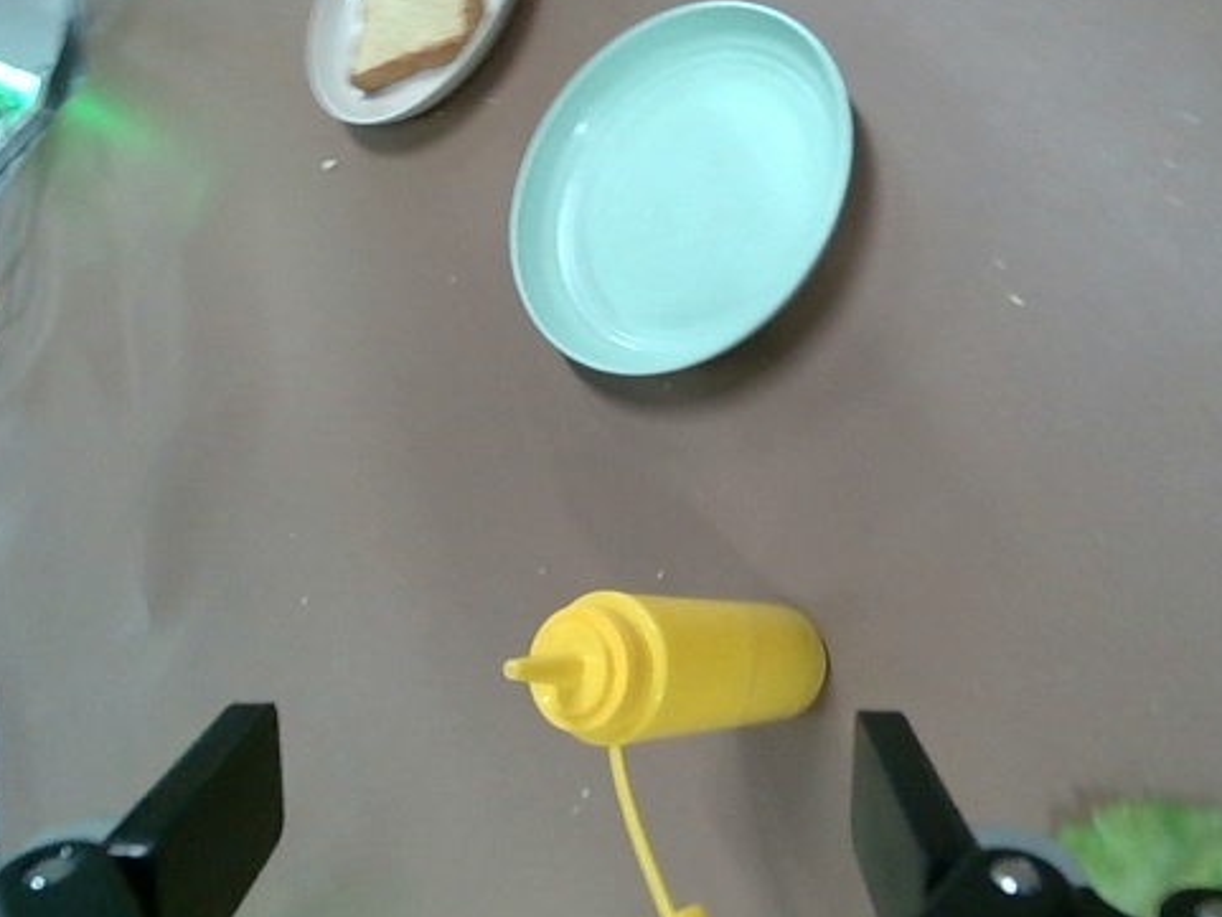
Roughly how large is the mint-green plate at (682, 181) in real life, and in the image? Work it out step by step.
True size ≈ 19.9 cm
Opposite edges: (591, 367), (769, 10)
Apparent size = sqrt((769 - 591)^2 + (367 - 10)^2) = 399 px
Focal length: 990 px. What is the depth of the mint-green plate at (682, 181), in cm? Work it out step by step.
Distance = focal length * true size / apparent size = 990 * 19.9 / 399 = 49.4 cm
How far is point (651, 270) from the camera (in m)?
0.511
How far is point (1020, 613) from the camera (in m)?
0.373
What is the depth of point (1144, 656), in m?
0.346
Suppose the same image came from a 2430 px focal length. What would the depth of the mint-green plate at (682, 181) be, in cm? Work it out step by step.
Distance = focal length * true size / apparent size = 2430 * 19.9 / 399 = 121.2 cm
